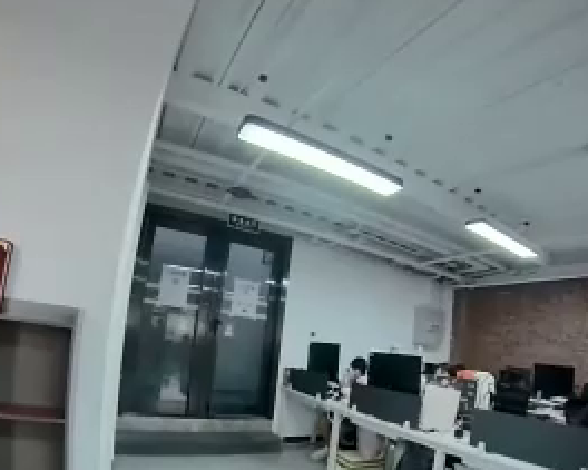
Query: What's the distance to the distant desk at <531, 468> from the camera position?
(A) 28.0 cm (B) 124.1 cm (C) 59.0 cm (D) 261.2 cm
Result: B
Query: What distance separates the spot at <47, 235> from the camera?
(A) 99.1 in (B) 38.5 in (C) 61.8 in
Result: B
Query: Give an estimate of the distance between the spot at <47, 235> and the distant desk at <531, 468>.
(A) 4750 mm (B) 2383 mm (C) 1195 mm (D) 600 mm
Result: B
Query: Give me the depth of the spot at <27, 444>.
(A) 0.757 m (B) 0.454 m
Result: A
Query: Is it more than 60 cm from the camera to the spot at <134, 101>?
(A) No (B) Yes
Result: B
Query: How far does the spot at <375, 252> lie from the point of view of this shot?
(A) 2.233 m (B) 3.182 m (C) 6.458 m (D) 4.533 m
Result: D
